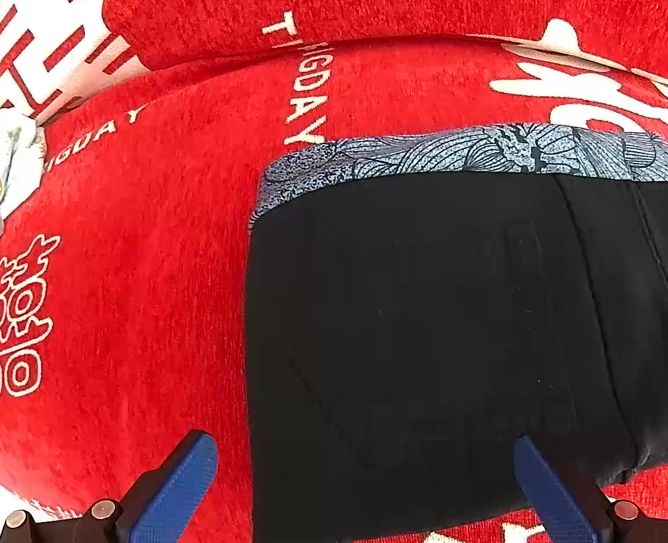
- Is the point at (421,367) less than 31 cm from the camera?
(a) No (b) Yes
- b
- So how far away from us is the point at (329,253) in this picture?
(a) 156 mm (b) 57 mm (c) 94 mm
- a
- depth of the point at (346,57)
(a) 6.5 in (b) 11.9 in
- b
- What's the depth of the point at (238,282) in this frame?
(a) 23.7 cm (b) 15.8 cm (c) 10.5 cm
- a
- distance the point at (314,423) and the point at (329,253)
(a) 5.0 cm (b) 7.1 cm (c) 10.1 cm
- b
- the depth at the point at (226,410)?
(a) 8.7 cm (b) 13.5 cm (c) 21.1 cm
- c
